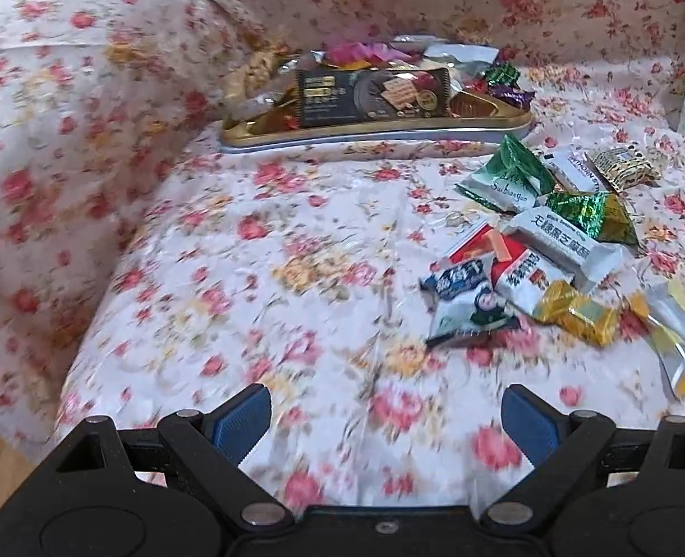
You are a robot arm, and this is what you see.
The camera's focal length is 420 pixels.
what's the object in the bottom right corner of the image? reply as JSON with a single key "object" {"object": "black gripper finger with a blue pad"}
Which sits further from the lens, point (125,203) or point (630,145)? point (125,203)
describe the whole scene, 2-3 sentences A pink and red floral cloth covers the surface and the area behind it. Small wrapped snacks in green, white, red and gold packaging lie loose on the right, and a gold tray at the back holds more packets, including a dark one at its front. Two black gripper fingers with blue pads are open in the foreground, with nothing held between them.
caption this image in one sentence A black gripper with blue pads faces a floral-covered surface with a pile of wrapped snacks on the right and a gold tray of more packets at the back.
